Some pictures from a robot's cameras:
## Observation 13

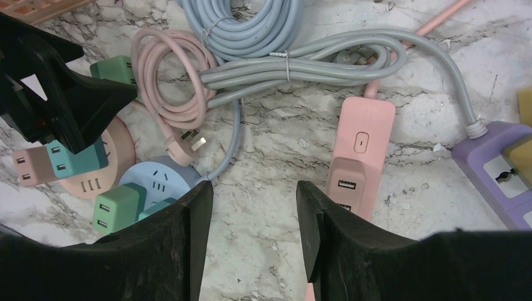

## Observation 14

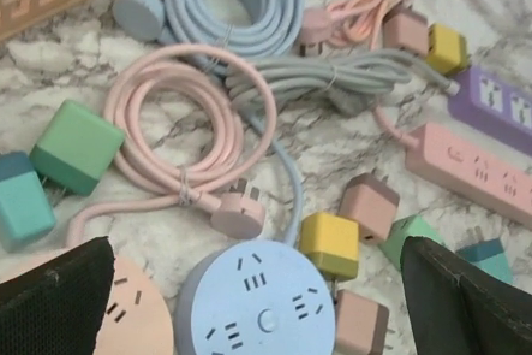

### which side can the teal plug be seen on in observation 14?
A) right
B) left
B

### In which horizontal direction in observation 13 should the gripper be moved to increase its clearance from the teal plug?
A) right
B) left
A

